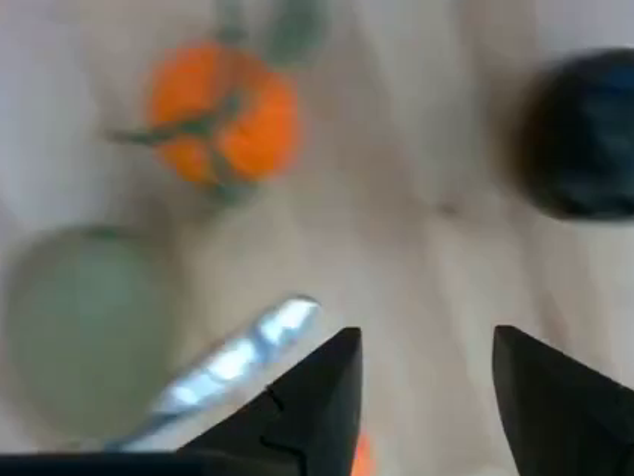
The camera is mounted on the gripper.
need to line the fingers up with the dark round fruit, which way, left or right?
Right
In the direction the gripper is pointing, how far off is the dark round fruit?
4.9 cm
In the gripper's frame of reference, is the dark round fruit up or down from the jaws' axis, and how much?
Up by 4.4 cm
